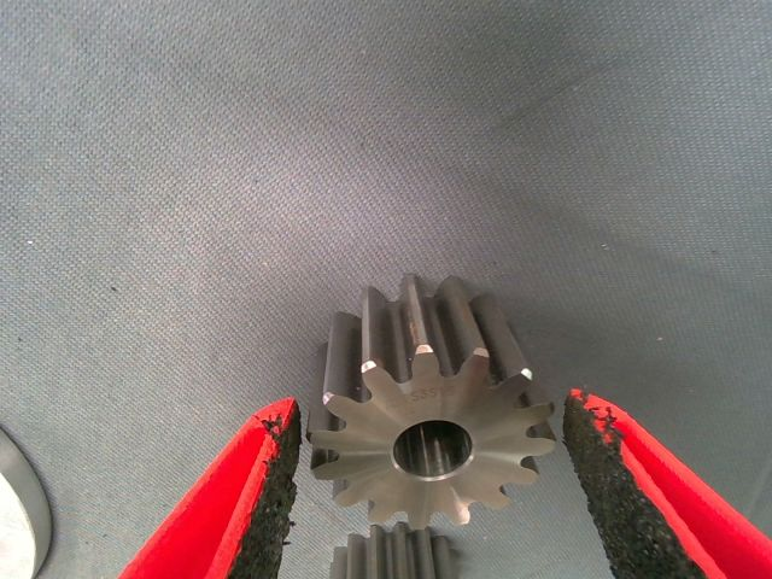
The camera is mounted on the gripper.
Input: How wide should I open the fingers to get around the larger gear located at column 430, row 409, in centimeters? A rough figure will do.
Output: Approx. 4 centimeters
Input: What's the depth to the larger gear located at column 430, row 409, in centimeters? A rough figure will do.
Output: Approx. 8 centimeters
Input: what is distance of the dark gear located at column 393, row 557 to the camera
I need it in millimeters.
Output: Approx. 136 millimeters
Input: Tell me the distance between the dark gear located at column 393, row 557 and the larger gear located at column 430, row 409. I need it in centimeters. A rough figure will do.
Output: Approx. 8 centimeters
